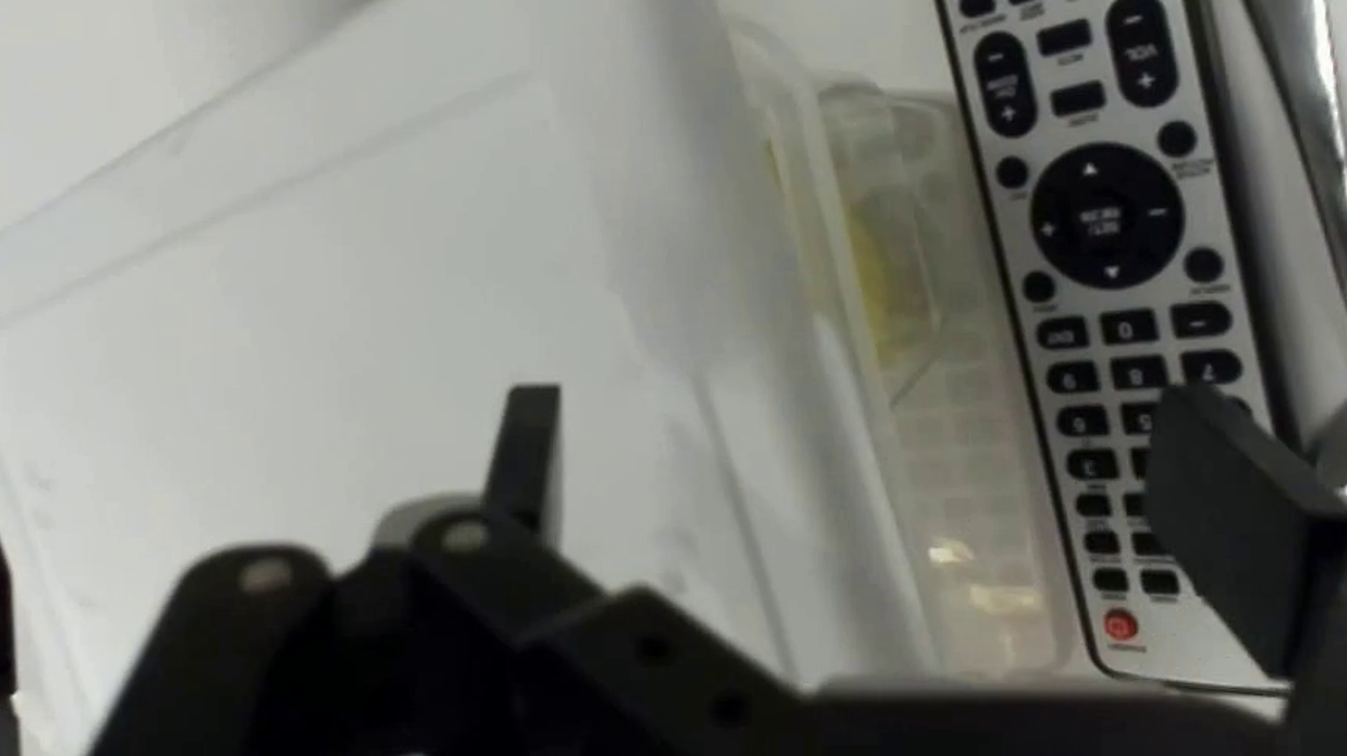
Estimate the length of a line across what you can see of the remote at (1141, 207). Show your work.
Actual size ≈ 4.8 cm
Endpoints: (994, 241), (1235, 187)
Apparent size = √((1235 - 994)² + (241 - 187)²) = 247 px
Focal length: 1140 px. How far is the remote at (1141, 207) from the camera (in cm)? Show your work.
Distance from the camera = focal length · actual size / apparent size = 1140 · 4.8 / 247 = 22.2 cm
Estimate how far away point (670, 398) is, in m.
0.17
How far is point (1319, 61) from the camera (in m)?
0.22
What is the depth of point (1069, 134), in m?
0.24
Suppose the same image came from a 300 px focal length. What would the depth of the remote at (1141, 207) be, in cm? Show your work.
Distance from the camera = focal length · actual size / apparent size = 300 · 4.8 / 247 = 5.8 cm
